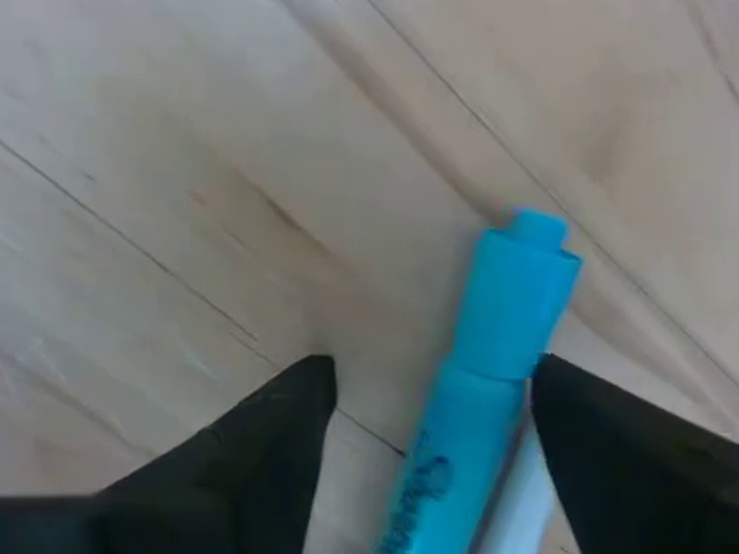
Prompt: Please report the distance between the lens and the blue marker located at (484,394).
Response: About 9.9 cm

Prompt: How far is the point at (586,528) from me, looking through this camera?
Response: About 8.4 cm

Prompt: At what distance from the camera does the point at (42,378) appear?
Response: About 9.8 cm

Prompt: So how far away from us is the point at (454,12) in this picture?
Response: About 9.0 cm

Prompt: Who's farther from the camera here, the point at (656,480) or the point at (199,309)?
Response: The point at (199,309)

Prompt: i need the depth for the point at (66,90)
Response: About 8.5 cm

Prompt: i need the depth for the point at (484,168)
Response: About 9.9 cm

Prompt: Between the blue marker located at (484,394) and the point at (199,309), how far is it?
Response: About 5.2 cm

